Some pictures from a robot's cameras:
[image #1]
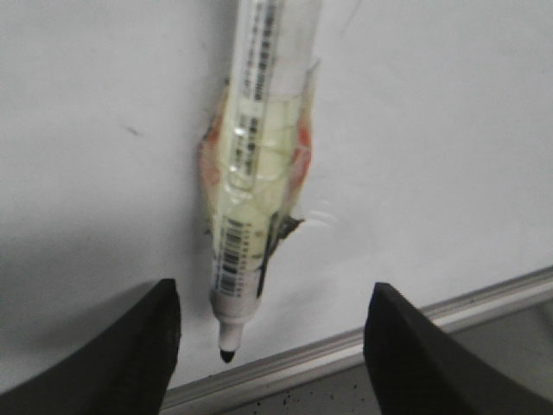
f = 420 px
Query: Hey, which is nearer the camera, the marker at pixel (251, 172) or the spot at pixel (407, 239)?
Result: marker at pixel (251, 172)
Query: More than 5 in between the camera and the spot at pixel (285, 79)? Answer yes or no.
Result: No
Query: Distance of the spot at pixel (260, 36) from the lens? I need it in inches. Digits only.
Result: 3.1
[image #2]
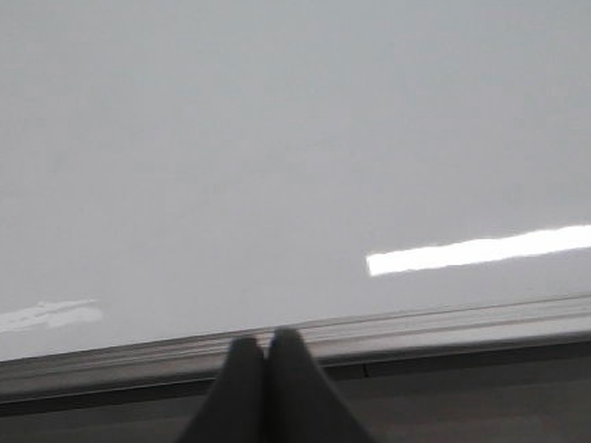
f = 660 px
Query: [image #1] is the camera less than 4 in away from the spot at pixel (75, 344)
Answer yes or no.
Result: No
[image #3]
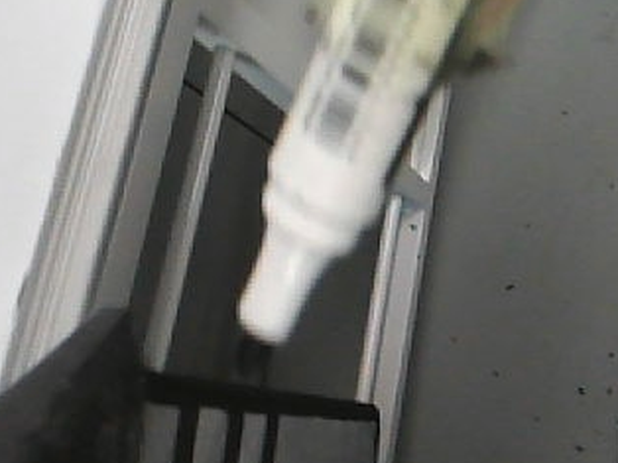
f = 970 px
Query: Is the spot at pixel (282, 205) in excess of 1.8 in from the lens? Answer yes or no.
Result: Yes
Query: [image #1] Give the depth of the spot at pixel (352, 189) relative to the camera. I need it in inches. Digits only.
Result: 5.4
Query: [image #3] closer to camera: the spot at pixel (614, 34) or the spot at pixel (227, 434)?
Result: spot at pixel (227, 434)
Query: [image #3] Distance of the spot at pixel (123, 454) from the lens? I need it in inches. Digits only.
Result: 4.4
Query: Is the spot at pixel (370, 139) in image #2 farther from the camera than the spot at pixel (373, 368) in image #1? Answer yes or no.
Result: Yes
